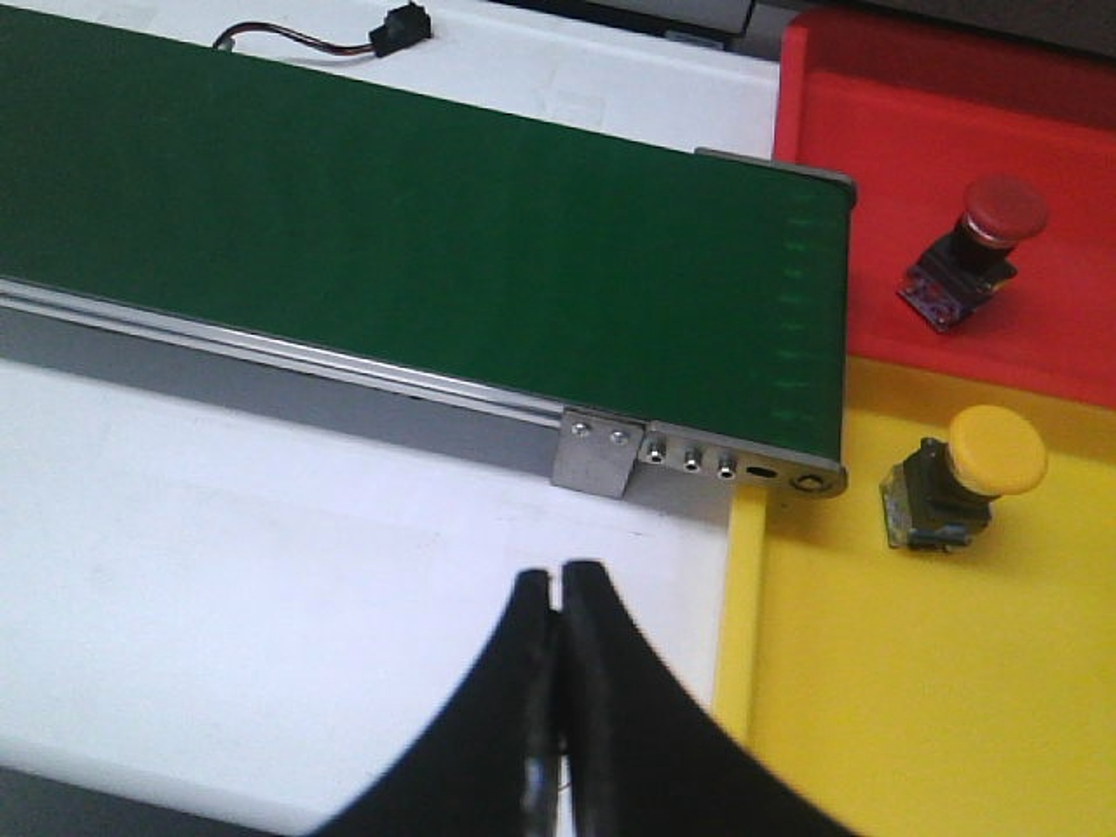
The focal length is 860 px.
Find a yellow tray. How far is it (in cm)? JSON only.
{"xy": [928, 693], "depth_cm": 35.8}
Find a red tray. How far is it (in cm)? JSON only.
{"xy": [919, 108], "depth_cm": 54.0}
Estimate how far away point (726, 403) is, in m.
0.342
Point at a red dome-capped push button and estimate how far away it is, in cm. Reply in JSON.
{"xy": [1005, 208], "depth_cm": 39.3}
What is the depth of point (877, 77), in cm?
54.3
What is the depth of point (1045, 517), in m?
0.404
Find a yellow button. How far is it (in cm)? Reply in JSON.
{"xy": [998, 452], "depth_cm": 33.1}
